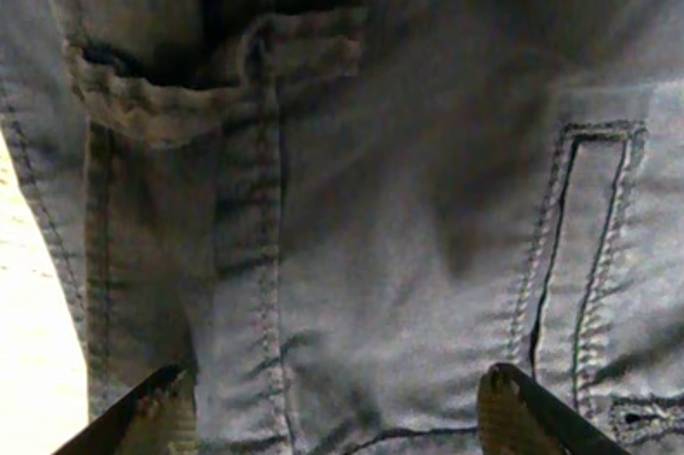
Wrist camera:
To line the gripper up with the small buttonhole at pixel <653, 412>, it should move 0.09m to the right and 0.05m down.
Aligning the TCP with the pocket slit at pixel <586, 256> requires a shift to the right.
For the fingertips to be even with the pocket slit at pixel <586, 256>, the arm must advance 0.05m.
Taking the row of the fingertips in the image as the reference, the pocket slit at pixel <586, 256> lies above it.
